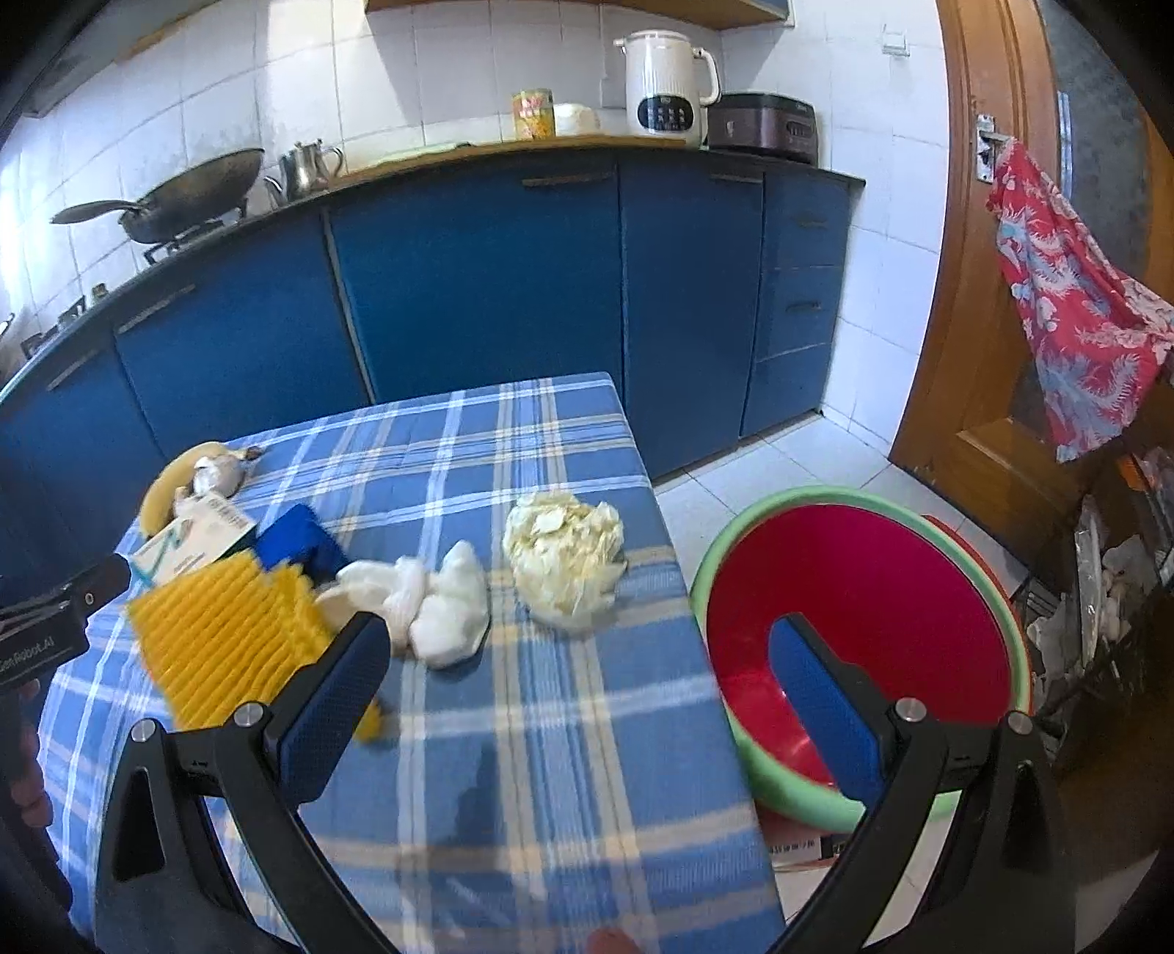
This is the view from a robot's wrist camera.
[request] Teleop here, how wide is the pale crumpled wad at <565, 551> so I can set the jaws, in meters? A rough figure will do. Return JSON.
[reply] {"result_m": 0.06}
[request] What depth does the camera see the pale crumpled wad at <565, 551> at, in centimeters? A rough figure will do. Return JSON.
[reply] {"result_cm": 21}
